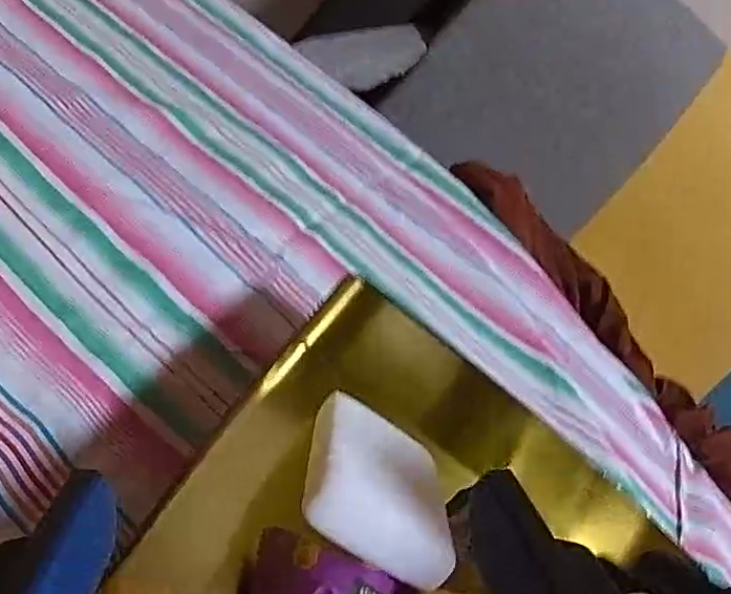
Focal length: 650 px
checking depth order, the surface at [693, 47] or the white foam block near [378, 490] nearer the camera? Answer in a sentence.
The white foam block near [378, 490] is the nearer one.
Could you estimate how far the surface at [596, 393] is from the camera? Answer in a sentence.
It's roughly 470 mm from the lens.
What distance separates the surface at [596, 393] from the surface at [577, 206]? Tell me briefly.
Straight line: 575 mm.
is the surface at [76, 155] closer than 400 mm to the camera
True or false?
true
How far is the surface at [22, 346] from where the picture was taken? Tell me briefly.
Around 211 mm.
Guess how far the surface at [577, 206] is from the lens. Answer in a sentence.
I'd estimate 979 mm.
